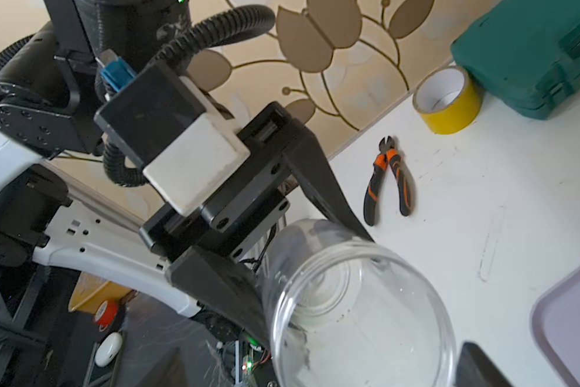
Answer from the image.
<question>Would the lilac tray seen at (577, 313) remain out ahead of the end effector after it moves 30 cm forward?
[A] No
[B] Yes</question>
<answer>A</answer>
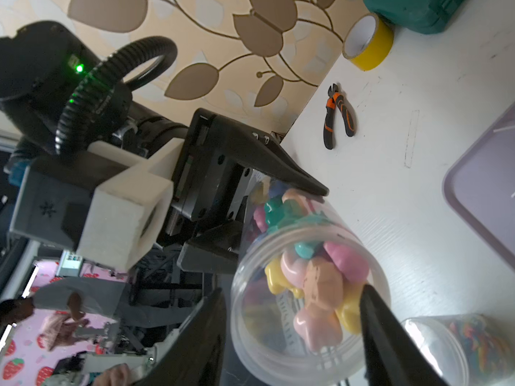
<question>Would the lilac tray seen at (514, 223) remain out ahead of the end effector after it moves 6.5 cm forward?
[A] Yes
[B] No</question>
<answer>A</answer>
